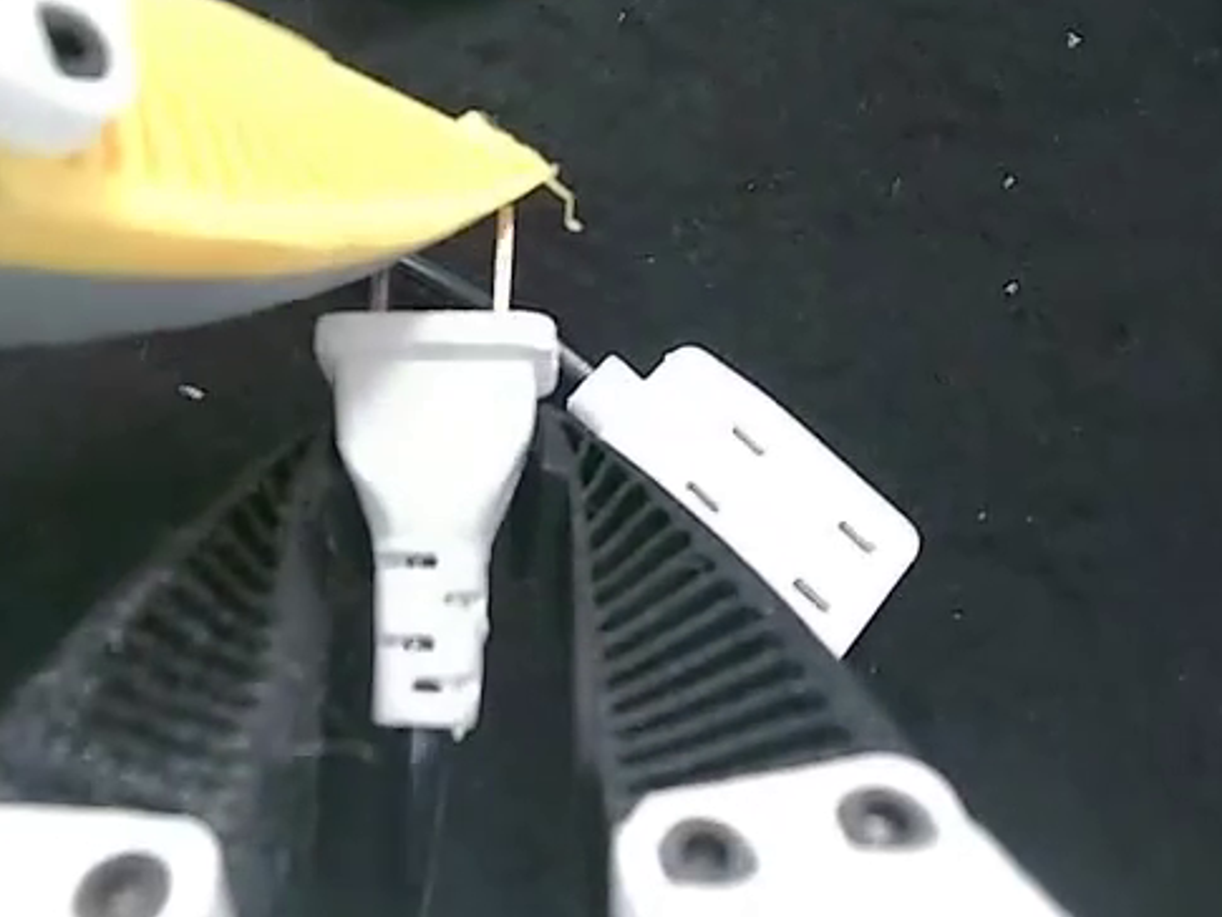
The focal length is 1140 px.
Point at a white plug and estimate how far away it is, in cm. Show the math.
Pixel: (437, 389)
Edges: (437, 313), (437, 726)
Apparent span = 726 - 313 = 413 px
Actual span ≈ 4.2 cm
Distance from the camera = focal length * actual span / apparent span = 1140 * 4.2 / 413 = 11.6 cm
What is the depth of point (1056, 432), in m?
0.214
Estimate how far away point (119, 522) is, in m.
0.176
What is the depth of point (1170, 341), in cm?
22.5
